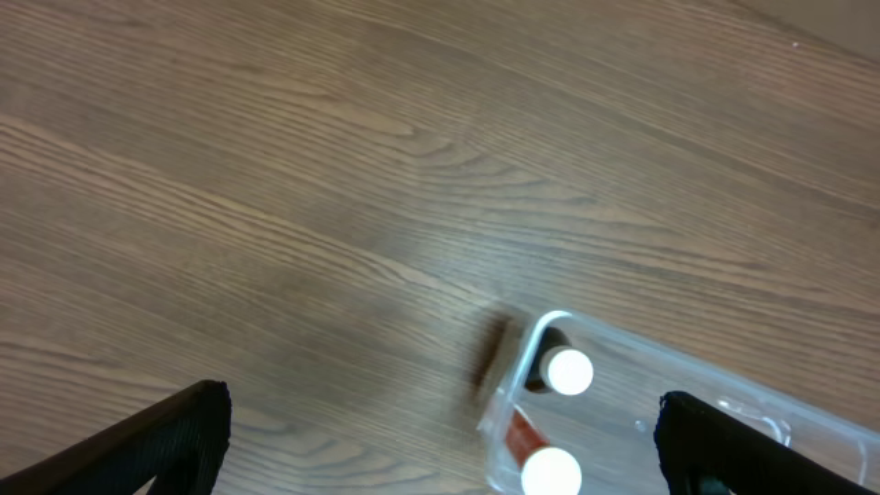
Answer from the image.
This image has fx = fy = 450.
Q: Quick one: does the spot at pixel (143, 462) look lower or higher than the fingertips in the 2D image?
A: In the 2D image, the spot at pixel (143, 462) appears lower than the fingertips.
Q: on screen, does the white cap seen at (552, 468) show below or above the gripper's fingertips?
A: The white cap seen at (552, 468) appears below the gripper's fingertips in the shot.
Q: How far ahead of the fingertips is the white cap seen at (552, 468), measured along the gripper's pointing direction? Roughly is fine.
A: About 0.11 m, forward only.
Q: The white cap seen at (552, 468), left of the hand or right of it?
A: I'd say right.
